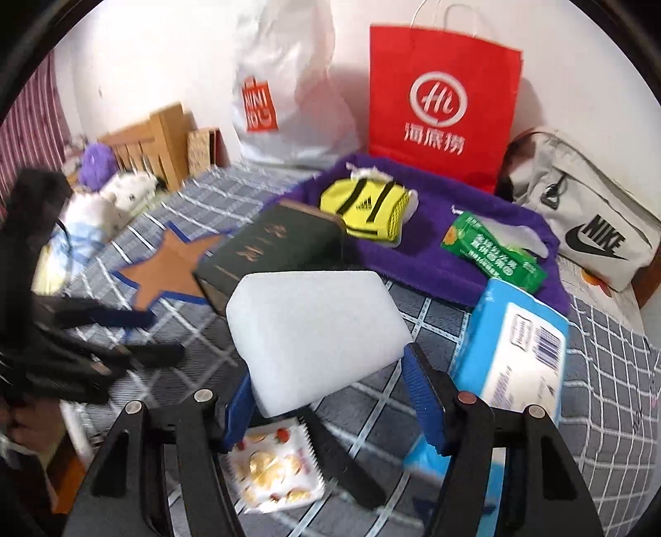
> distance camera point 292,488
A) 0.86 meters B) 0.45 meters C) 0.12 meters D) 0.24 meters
C
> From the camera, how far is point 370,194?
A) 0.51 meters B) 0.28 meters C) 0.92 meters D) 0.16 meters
B
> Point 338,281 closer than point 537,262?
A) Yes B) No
A
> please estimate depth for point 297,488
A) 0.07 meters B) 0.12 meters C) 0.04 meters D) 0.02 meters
B
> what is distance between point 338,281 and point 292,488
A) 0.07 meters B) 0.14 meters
B
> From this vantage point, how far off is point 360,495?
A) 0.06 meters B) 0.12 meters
B
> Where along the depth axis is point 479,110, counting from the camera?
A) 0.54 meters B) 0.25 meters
B
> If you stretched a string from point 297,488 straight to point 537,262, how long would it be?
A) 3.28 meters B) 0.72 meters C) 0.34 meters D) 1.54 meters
C
